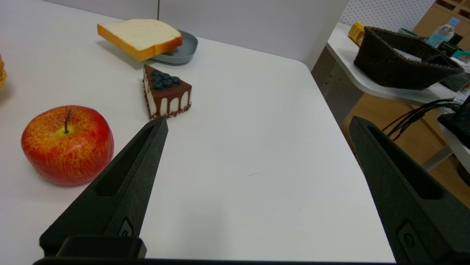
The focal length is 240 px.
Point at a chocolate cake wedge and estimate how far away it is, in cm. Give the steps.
Pixel: (165, 92)
Opposite edges: (165, 73), (171, 116)
Size in pixels = sqrt((171 - 165)**2 + (116 - 73)**2) = 43 px
Physical size ~ 6.6 cm
Depth = focal length * physical size / size in pixels = 240 * 6.6 / 43 = 36.8 cm
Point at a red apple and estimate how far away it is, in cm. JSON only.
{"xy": [67, 144], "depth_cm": 21.9}
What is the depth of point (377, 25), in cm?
107.3
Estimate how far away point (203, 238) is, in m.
0.258
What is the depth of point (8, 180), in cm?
24.7
